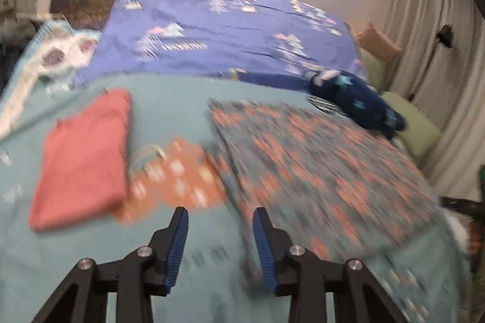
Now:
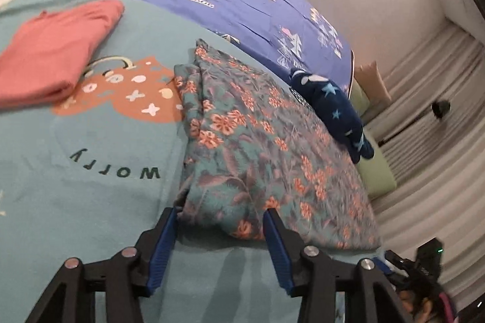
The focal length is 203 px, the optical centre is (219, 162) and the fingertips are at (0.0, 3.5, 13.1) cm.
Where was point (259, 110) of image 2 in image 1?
[288, 155]
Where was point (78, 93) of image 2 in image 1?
[132, 198]
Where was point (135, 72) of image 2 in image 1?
[169, 160]
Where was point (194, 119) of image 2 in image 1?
[238, 196]
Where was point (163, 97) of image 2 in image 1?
[204, 179]
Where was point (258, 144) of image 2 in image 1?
[295, 197]
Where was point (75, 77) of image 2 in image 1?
[122, 185]
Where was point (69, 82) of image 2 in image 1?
[121, 193]
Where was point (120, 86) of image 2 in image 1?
[164, 181]
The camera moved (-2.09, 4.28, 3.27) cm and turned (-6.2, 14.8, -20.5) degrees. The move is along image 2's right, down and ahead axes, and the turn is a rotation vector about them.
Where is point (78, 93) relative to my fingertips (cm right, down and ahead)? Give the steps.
Same point in image 1: (132, 198)
Lens distortion: too large to triangulate
Estimated depth ≈ 16.6 cm
Right of the camera ≈ -14.8 cm
Down from the camera ≈ -7.3 cm
Offset = (right, down, depth) - fingertips = (-14.8, -7.3, 16.6) - (0.0, 3.5, 13.1) = (-14.8, -10.8, 3.5) cm
Between the fingers? no
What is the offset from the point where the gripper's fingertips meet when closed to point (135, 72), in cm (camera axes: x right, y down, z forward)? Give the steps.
Same point in image 1: (169, 160)
Lens distortion: too large to triangulate
Estimated depth ≈ 20.6 cm
Right of the camera ≈ -9.9 cm
Down from the camera ≈ -10.6 cm
Offset = (right, down, depth) - fingertips = (-9.9, -10.6, 20.6) - (0.0, 3.5, 13.1) = (-9.9, -14.1, 7.5) cm
Between the fingers? no
